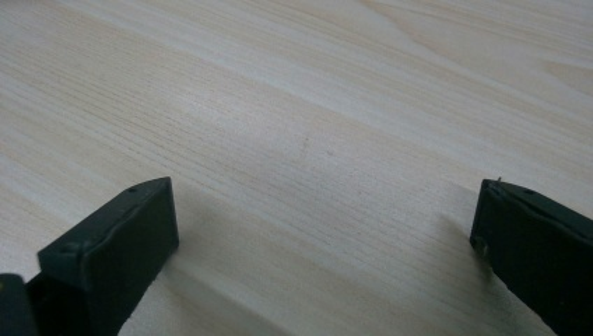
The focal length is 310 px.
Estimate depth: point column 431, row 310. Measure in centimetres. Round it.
9 cm, roughly.
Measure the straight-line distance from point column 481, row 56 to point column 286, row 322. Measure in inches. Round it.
That's roughly 5 in.
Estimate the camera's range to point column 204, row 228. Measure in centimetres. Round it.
Estimated at 10 cm.
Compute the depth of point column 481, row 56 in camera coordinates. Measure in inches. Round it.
Estimated at 5 in.
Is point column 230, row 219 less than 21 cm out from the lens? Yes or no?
Yes
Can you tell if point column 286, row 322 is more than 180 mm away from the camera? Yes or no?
No
